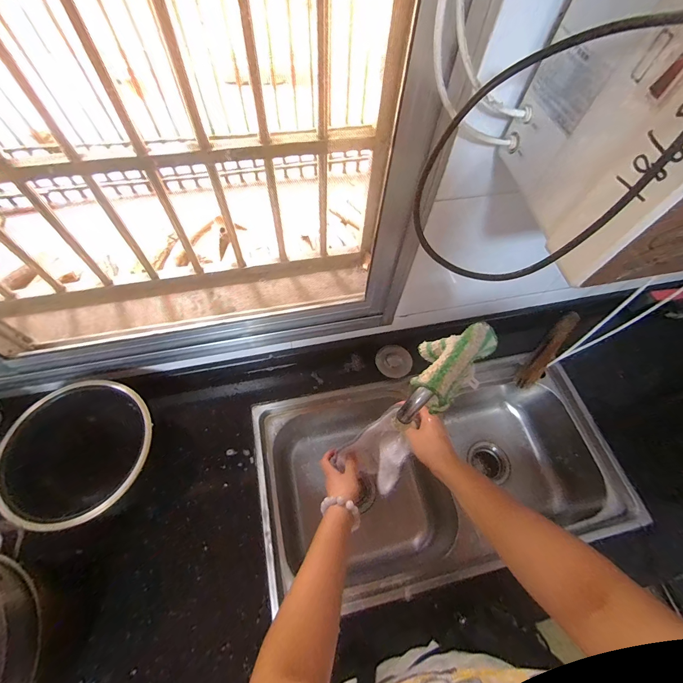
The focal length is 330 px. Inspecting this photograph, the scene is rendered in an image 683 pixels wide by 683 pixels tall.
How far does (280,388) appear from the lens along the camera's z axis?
0.755 metres

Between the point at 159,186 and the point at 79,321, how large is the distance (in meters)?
0.363

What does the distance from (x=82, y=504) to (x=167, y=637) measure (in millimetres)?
257

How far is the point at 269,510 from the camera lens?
0.634m

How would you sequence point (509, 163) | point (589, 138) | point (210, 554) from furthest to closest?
point (210, 554)
point (509, 163)
point (589, 138)

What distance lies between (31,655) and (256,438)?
15.58 inches

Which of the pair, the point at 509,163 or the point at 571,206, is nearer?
the point at 571,206

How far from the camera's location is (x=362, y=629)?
0.552 m

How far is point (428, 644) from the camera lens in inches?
20.37

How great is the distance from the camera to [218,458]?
0.670m

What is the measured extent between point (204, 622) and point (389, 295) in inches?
25.66

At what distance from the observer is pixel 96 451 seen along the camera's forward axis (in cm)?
57.0

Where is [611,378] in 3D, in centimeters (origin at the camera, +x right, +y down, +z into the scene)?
(81.7, 11.4, 101.1)

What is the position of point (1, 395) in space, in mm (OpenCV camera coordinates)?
(-607, 96, 596)

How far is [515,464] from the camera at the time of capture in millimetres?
862

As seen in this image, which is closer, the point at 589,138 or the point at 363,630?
the point at 589,138

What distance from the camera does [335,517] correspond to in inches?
19.98

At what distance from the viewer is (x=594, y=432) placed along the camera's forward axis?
2.429 feet

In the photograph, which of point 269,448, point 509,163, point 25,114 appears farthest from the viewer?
point 269,448

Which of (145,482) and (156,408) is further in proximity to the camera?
(156,408)

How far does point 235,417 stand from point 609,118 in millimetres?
718

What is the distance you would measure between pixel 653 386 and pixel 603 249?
36.42 inches

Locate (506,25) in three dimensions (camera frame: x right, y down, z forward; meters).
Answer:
(0.150, -0.288, 0.303)
